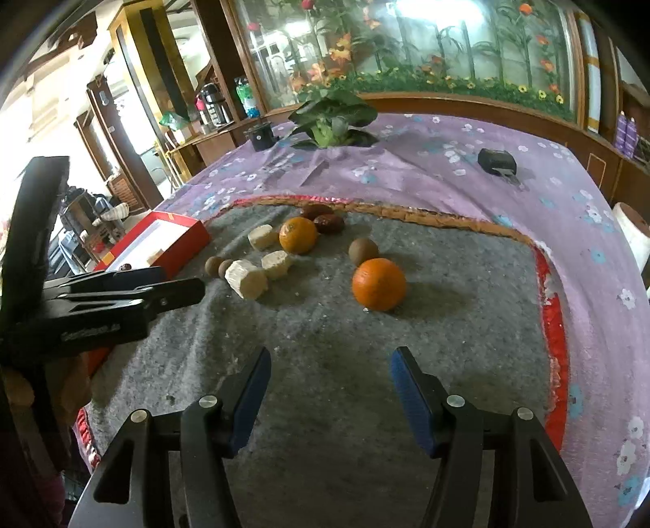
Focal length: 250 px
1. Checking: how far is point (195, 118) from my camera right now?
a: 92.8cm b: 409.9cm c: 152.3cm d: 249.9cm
c
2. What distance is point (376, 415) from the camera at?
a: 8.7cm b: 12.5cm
b
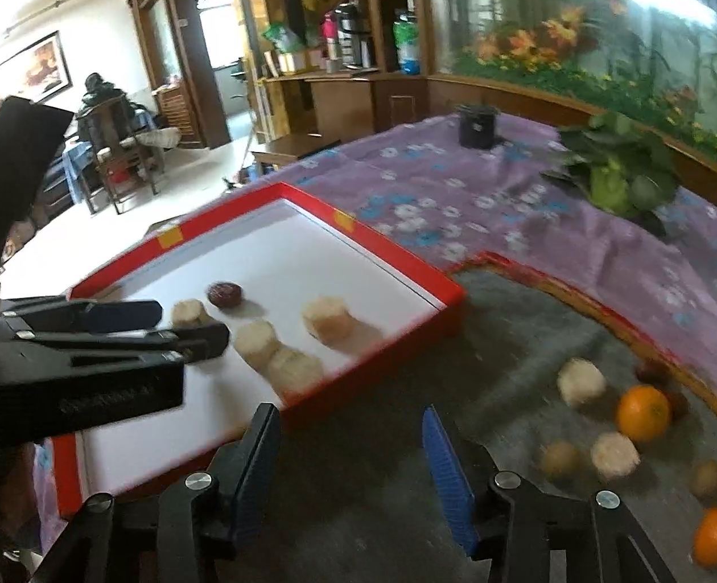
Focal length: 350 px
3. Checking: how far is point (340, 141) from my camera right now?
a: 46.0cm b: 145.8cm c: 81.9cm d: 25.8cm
b
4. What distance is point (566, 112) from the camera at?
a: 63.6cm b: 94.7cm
b
